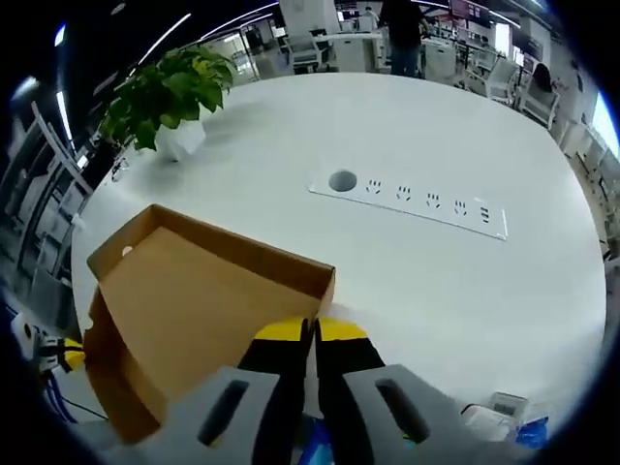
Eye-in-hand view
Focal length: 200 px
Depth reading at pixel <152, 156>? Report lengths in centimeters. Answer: 58.1 centimetres
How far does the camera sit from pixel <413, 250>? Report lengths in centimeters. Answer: 20.9 centimetres
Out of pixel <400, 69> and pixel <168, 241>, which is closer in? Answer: pixel <168, 241>
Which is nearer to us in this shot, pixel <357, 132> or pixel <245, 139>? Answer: pixel <357, 132>
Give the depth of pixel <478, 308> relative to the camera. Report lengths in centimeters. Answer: 15.3 centimetres
